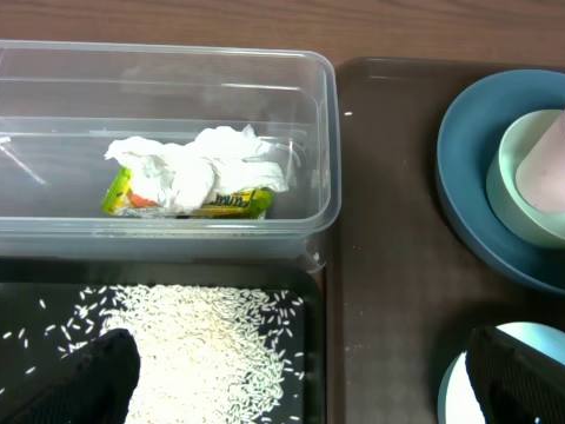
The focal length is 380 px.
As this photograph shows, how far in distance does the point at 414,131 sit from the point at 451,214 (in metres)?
0.10

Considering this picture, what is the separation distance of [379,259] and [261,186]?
11.3cm

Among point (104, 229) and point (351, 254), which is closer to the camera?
point (104, 229)

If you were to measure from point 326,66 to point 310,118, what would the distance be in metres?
0.05

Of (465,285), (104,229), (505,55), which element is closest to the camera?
(104,229)

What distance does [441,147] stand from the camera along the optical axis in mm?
311

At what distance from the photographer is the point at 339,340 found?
28.4 cm

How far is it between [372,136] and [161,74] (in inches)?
7.50

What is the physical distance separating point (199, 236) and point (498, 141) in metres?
0.28

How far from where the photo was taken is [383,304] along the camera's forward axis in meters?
0.30

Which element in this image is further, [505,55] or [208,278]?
[505,55]

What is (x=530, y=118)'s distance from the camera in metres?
0.31

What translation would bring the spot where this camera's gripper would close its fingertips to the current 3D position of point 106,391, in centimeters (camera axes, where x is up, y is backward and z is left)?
(-0.5, 1.2, 4.1)

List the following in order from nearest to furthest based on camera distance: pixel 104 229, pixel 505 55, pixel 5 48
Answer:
pixel 104 229 → pixel 5 48 → pixel 505 55

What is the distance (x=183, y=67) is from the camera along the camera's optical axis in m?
0.28

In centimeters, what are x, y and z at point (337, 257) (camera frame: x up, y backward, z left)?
(-3.7, -30.9, -4.5)

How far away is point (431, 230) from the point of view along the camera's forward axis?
0.32 metres

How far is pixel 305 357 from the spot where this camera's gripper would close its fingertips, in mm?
200

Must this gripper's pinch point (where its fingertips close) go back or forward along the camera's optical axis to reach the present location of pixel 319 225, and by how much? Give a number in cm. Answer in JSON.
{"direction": "forward", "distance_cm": 12.3}

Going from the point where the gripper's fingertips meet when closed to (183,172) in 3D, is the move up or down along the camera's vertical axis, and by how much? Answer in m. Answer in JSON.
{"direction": "up", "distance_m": 0.064}

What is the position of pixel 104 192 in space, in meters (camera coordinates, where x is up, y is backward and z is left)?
(0.017, -0.332, 0.152)

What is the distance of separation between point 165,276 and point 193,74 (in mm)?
152

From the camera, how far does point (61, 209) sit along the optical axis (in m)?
0.33

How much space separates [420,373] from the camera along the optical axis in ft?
0.91

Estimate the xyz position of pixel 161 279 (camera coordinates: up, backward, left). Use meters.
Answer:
(-0.052, -0.297, 0.092)

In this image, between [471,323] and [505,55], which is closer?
[471,323]

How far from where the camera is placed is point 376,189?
0.34 meters
